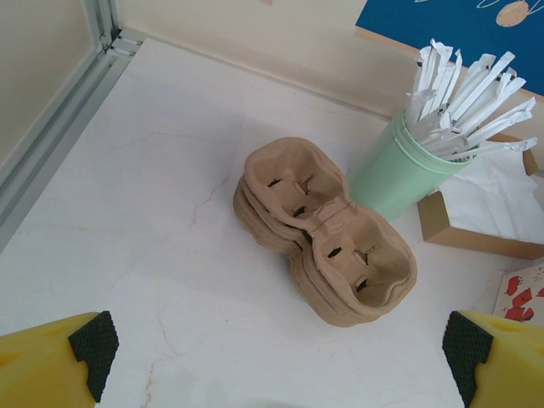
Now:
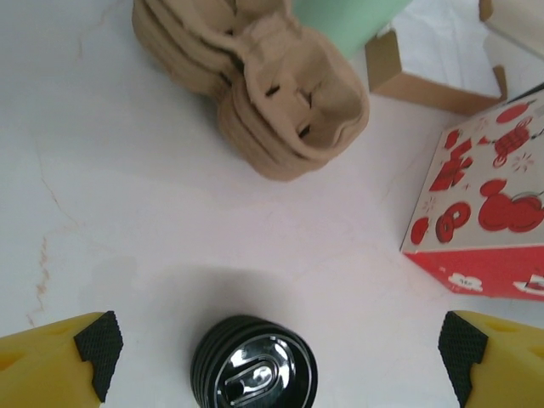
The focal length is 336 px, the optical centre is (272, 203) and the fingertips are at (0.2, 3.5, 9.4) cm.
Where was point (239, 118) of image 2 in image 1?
[307, 276]
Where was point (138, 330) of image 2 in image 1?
out of view
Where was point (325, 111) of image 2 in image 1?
[379, 268]
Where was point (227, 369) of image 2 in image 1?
out of view
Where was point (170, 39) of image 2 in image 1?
[259, 218]
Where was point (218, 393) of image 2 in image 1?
out of view
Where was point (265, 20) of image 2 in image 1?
[329, 204]
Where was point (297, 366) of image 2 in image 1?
out of view
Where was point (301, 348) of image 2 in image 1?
out of view
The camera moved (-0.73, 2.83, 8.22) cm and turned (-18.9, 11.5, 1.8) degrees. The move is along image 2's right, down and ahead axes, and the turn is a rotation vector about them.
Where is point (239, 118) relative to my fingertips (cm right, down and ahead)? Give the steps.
Same point in image 1: (307, 276)
Lens distortion: small
Corrected for the turn = (307, 276) rotated by (18.9, -11.5, -1.8) degrees = (239, 163)
Parallax in y = 163 − 118 = 45 px
Pixels from centre = 163 − 203 = -40 px
Depth = (focal length × move down − pixels from centre × move ahead) / parallax = (336 × 2.83 − (-40) × 8.22) / 45 = (950.88 − (-328.8)) / 45 = 1279.68 / 45 = 28.4 cm
Right of the camera = (x − centre x) × depth / focal length = (239 − 272) × 28.4 / 336 = -2.8 cm
Down from the camera = (y − centre y) × depth / focal length = (118 − 203) × 28.4 / 336 = -7.2 cm
From the fingertips = (right, down, depth) − fingertips = (-2.8, -7.2, 28.4) − (0.2, 3.5, 9.4) = (-3.0, -10.7, 19.0) cm
Is that point where the fingertips would close? no
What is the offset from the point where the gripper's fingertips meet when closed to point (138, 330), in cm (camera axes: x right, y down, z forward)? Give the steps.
Same point in image 1: out of view, so can't triangulate
Estimated depth ≈ 28.4 cm
Right of the camera ≈ -11.5 cm
Down from the camera ≈ 10.8 cm
From the fingertips = (right, down, depth) − fingertips = (-11.5, 10.8, 28.4) − (0.2, 3.5, 9.4) = (-11.7, 7.3, 19.0) cm
Is that point where the fingertips would close? no
